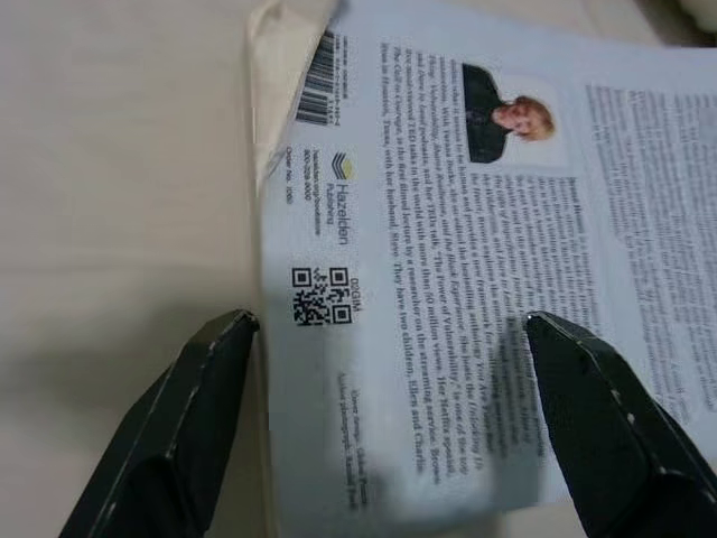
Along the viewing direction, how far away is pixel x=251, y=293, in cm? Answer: 10.4cm
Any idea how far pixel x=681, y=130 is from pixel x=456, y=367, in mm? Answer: 122mm
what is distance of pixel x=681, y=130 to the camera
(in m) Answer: 0.158m
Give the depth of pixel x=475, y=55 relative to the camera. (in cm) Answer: 13.9cm
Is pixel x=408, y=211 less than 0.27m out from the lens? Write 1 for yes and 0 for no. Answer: 1
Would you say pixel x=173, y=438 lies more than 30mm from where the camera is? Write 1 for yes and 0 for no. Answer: 1
